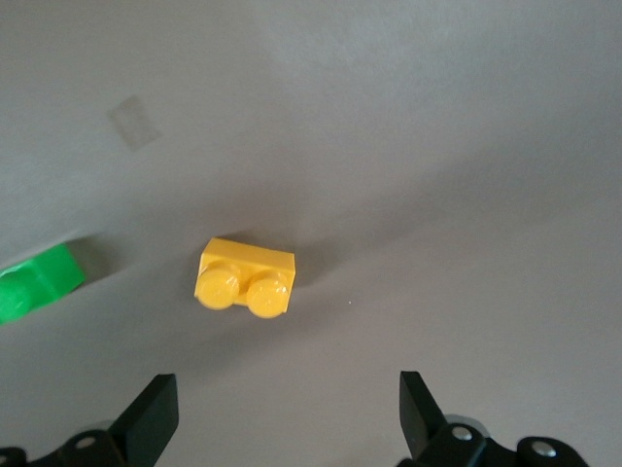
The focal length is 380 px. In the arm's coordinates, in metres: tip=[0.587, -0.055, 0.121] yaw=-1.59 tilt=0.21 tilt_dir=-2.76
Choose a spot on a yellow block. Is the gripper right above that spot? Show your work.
Yellow block: pixel (245, 279)
Where the gripper would land: (286, 300)
Error right in the picture ≈ -0.027 m
Error up in the picture ≈ 0.008 m
Picture right, in the arm's axes = (cos(yaw), sin(yaw)) = (cos(-1.59), sin(-1.59)) = (-0.019, -1.000)
Picture up, in the arm's axes = (-sin(yaw), cos(yaw)) = (1.000, -0.019)
Move = error right × picture right + error up × picture up = -0.027 × (-0.019, -1.000) + 0.008 × (1.000, -0.019) = (0.009, 0.027) m
Target = tip + move = (0.587, -0.055) + (0.009, 0.027) = (0.596, -0.028) m
Distance to move = √(0.009² + 0.027²) = 0.028 m
Lined up (within 0.02 m)? 0.028 ≥ 0.02, so no
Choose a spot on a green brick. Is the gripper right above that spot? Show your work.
Green brick: pixel (37, 283)
Where the gripper would land: (286, 300)
Error right in the picture ≈ -0.153 m
Error up in the picture ≈ 0.017 m
Picture right, in the arm's axes = (cos(yaw), sin(yaw)) = (cos(-1.59), sin(-1.59)) = (-0.019, -1.000)
Picture up, in the arm's axes = (-sin(yaw), cos(yaw)) = (1.000, -0.019)
Move = error right × picture right + error up × picture up = -0.153 × (-0.019, -1.000) + 0.017 × (1.000, -0.019) = (0.020, 0.153) m
Target = tip + move = (0.587, -0.055) + (0.020, 0.153) = (0.607, 0.098) m
Distance to move = √(0.020² + 0.153²) = 0.154 m
Lined up (within 0.02 m)? 0.154 ≥ 0.02, so no
